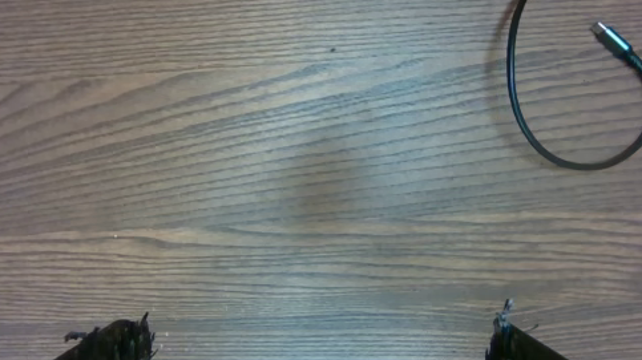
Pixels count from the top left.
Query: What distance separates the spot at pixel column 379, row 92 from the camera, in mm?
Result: 324 millimetres
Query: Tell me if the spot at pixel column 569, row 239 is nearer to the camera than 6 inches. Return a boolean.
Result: false
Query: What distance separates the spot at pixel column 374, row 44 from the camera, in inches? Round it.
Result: 13 inches
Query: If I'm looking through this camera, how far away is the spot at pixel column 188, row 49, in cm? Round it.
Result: 33 centimetres
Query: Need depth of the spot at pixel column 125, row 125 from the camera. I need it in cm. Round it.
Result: 33 centimetres
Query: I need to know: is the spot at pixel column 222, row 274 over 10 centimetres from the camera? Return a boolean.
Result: true
